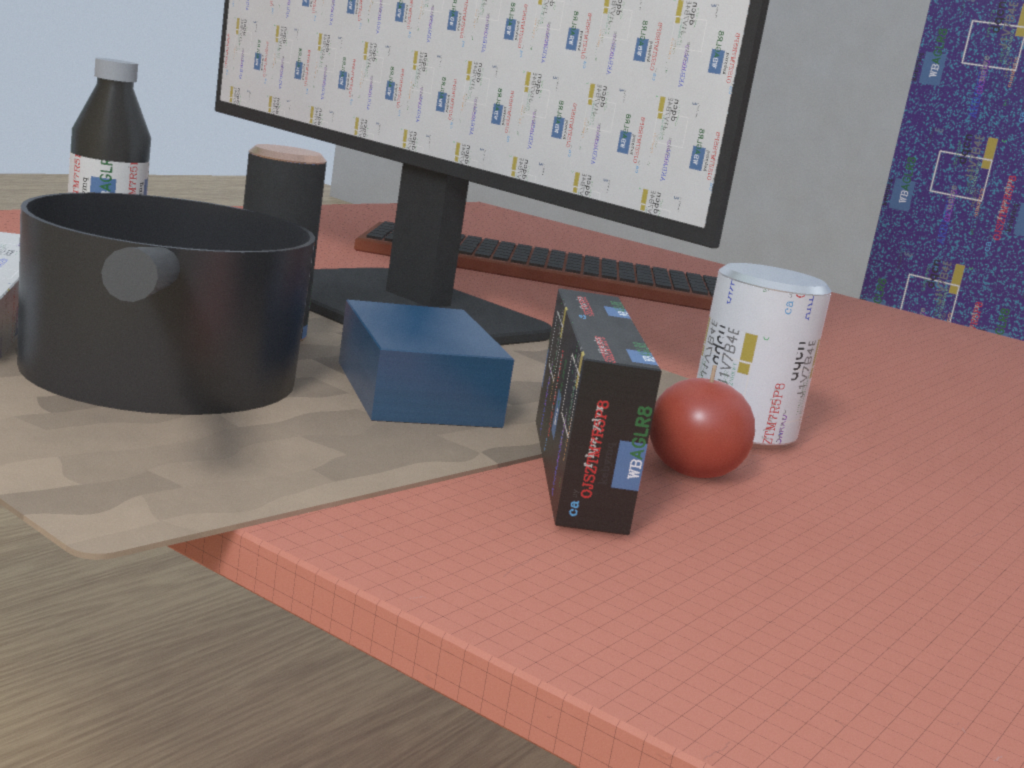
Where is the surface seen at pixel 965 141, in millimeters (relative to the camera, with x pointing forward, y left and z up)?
(1470, -543, 290)

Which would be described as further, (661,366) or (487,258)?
(487,258)

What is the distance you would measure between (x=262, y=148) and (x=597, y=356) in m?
0.338

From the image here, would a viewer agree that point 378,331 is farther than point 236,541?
Yes

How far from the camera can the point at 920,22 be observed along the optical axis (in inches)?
164.70

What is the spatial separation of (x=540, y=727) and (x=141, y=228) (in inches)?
19.04

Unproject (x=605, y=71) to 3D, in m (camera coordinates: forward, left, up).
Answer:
(0.850, -0.065, 0.216)

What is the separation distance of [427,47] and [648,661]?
614 mm

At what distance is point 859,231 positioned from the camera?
14.456 feet

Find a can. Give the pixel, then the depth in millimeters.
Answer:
[766,343], 783 millimeters

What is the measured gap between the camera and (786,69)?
455.1 cm

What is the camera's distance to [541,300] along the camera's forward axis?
1.174 m

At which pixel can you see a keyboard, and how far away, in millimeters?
[565, 269], 1266 millimeters

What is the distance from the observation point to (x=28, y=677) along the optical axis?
5.502 ft

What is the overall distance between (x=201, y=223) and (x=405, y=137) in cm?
23.3

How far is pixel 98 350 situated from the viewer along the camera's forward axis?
0.673m

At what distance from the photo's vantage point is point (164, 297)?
2.184 feet

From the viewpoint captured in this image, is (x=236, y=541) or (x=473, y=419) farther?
(x=473, y=419)

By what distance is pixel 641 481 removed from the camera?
71.4 centimetres
